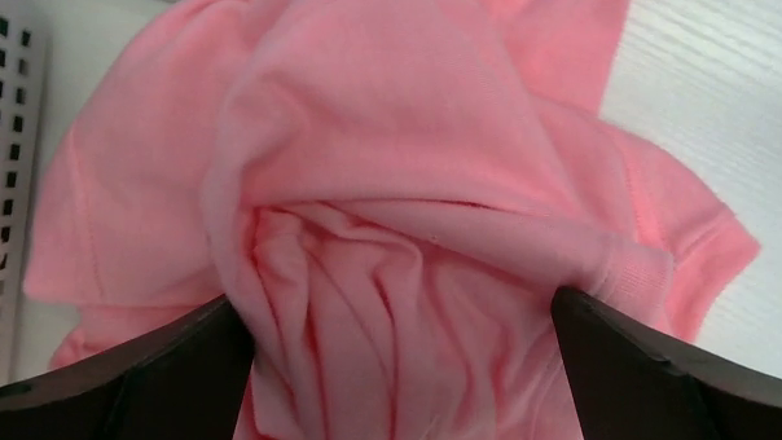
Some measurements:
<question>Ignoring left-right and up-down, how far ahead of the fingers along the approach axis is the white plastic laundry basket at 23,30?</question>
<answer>The white plastic laundry basket at 23,30 is 8.9 cm ahead.</answer>
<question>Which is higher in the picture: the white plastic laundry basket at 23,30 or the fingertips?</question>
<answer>In the picture, the white plastic laundry basket at 23,30 appears higher than the fingertips.</answer>
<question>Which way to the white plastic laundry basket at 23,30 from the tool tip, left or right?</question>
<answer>Left, as far as I can tell.</answer>
